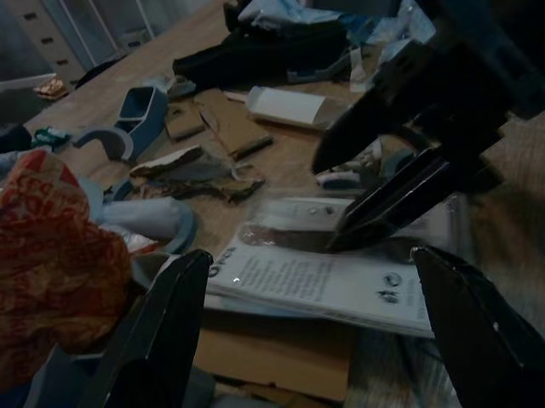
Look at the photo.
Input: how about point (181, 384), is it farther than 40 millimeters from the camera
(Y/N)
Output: Y
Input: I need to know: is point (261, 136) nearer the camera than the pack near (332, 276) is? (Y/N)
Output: N
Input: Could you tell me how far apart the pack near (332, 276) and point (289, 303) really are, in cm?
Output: 2.9 centimeters
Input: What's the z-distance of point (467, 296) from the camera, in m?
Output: 0.077 meters
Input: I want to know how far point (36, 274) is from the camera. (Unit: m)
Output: 0.210 meters
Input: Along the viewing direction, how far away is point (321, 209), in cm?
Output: 24.7 centimeters
